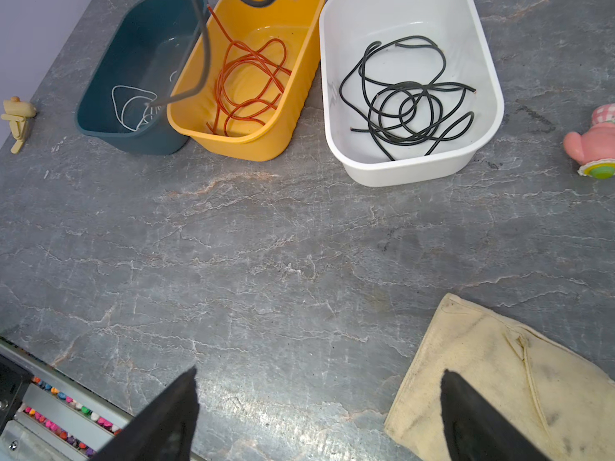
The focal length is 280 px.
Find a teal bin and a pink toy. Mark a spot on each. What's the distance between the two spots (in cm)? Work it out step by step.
Teal bin: at (121, 51), depth ~ 45.0 cm
Pink toy: at (606, 143), depth ~ 24.7 cm
Gap across the image ~ 60.3 cm
Depth gap = 45.0 - 24.7 = 20.3 cm
Distance = sqrt(gap across the image**2 + depth gap**2) = sqrt(60.3**2 + 20.3**2) = 63.6 cm
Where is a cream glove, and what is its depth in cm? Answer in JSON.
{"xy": [520, 377], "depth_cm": 23.4}
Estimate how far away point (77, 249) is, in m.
0.413
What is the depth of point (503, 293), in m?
0.263
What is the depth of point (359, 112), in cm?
34.3
